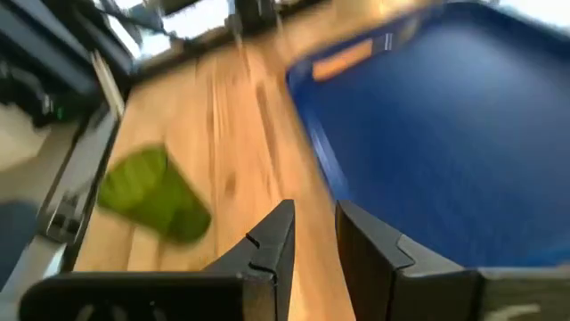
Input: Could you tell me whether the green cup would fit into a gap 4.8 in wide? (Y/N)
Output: Y.
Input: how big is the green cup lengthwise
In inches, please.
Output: 5.1
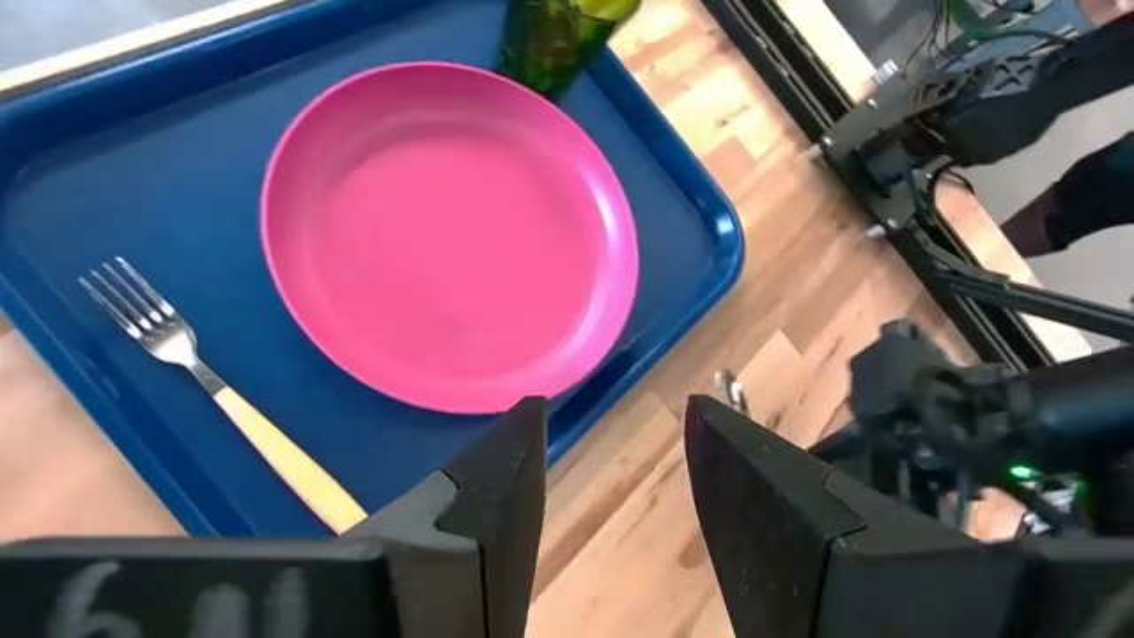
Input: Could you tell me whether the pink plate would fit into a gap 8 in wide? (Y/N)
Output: N.
